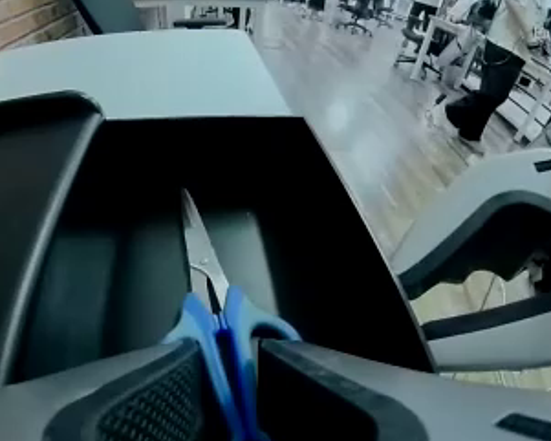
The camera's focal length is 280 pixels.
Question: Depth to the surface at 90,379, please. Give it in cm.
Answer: 6.4cm.

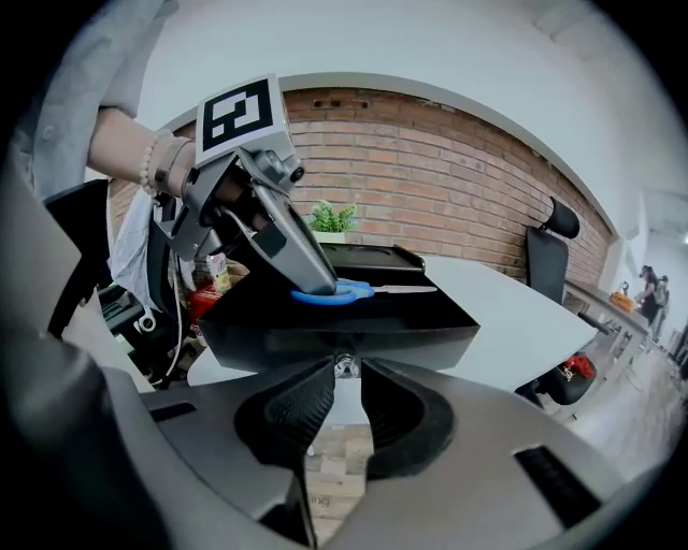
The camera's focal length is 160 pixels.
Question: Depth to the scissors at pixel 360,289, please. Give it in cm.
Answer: 15.1cm.

